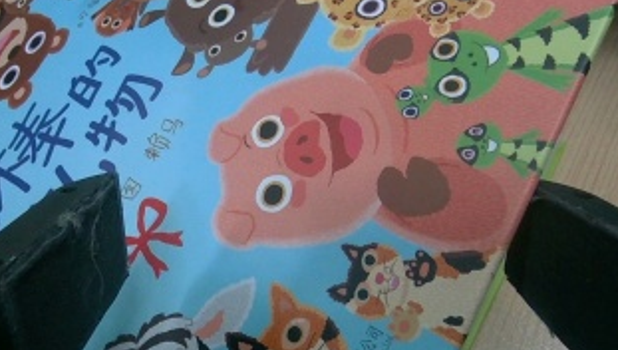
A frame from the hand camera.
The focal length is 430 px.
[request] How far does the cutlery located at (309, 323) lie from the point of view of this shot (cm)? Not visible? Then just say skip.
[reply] skip
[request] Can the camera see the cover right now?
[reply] Yes.
